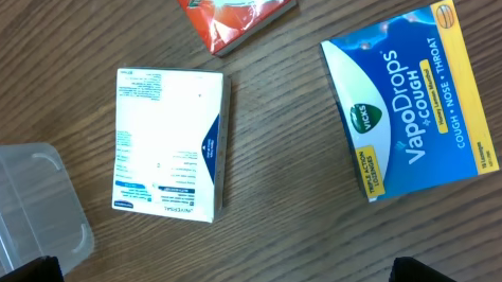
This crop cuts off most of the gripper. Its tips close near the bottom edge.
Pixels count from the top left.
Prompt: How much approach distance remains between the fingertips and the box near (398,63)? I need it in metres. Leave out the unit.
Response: 0.150

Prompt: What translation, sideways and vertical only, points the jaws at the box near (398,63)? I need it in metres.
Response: right: 0.113, up: 0.031

